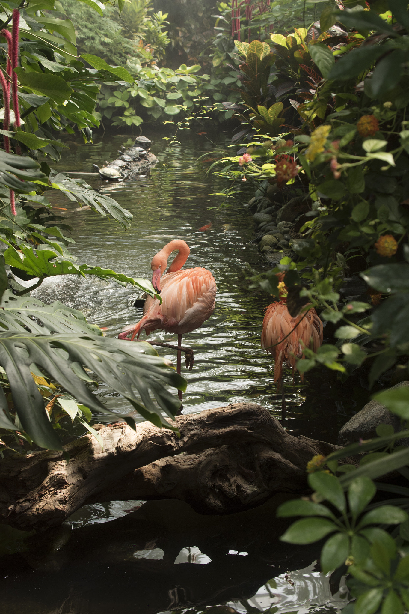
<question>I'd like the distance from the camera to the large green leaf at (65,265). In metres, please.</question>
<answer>2.26 m.</answer>
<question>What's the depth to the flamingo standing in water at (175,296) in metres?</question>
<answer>3.43 m.</answer>
